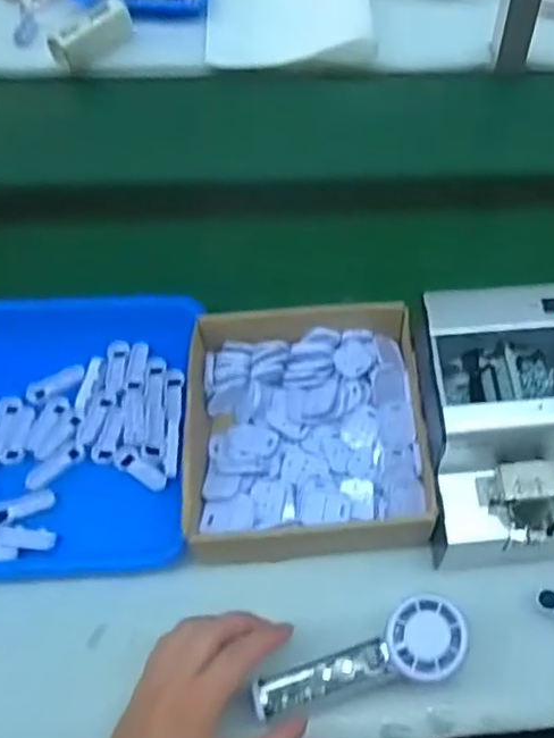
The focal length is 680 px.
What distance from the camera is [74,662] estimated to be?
21.82 inches

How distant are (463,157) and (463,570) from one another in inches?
26.87

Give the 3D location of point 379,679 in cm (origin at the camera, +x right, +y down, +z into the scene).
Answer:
(7.5, 21.9, 48.0)

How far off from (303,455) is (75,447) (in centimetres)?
19.7

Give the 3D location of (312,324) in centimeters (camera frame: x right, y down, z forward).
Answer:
(3.6, -4.2, 62.6)

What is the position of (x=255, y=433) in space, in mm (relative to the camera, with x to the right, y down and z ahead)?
(-14, 55, 607)

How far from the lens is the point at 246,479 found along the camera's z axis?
57.8 cm

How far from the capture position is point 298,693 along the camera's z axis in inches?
19.13

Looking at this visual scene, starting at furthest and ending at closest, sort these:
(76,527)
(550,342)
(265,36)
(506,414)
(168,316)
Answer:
(265,36)
(168,316)
(76,527)
(550,342)
(506,414)

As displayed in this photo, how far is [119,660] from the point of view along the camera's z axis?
0.557 meters

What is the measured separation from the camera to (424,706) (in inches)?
19.50

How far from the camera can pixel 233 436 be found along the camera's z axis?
0.608 meters

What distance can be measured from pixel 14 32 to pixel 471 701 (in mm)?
953

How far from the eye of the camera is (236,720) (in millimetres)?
473

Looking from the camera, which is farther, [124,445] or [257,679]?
[124,445]

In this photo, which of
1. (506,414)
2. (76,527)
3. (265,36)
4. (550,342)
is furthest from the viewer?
(265,36)

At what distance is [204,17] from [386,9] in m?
0.247

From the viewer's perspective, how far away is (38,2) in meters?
0.971

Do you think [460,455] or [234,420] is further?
[234,420]

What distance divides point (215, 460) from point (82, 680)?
188mm

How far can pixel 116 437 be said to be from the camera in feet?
2.036

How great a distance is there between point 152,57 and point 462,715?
829mm

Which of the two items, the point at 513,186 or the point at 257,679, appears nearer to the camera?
the point at 257,679
